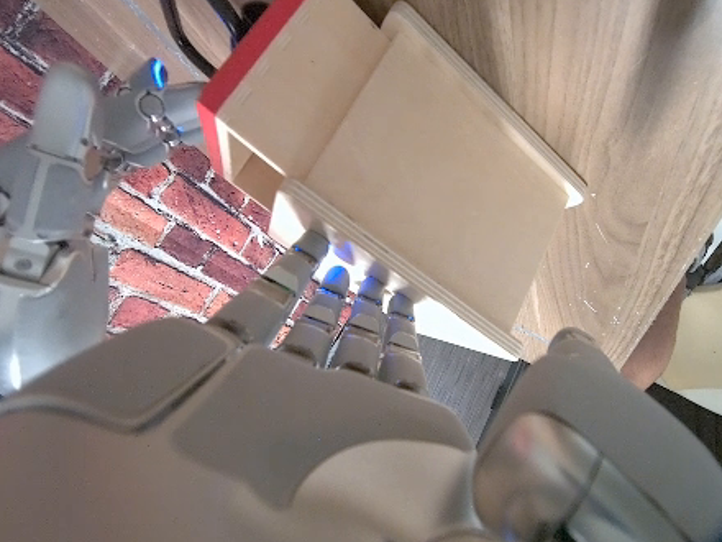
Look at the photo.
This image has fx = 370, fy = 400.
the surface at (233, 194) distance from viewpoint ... 0.808 meters
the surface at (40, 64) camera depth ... 0.546 meters
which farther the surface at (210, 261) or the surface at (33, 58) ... the surface at (210, 261)
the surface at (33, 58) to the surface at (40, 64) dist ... 0.008 meters
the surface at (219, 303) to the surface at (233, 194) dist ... 0.224 meters
